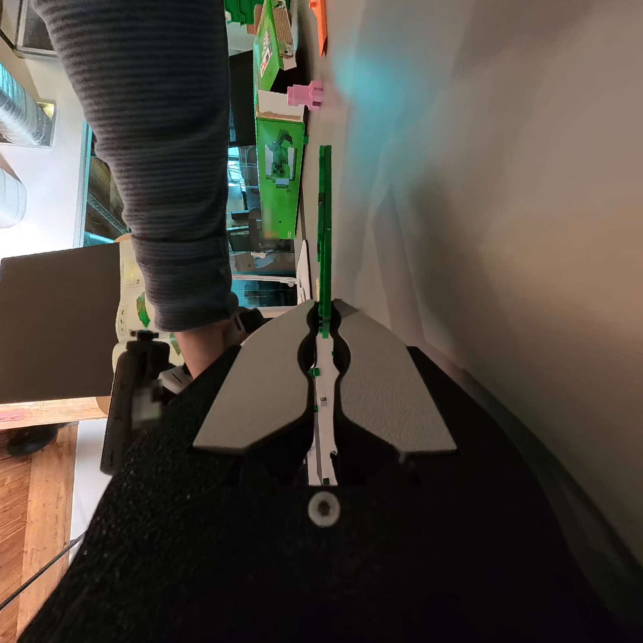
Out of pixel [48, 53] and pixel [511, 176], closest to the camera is pixel [511, 176].
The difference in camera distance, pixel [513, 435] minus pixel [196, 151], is -9.8 centimeters.
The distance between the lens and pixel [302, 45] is 42.3 centimeters.
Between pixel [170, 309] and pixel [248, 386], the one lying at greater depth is pixel [170, 309].
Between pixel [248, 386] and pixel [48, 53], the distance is 446.9 centimeters.
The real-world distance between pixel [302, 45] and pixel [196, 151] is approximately 40.4 centimeters.
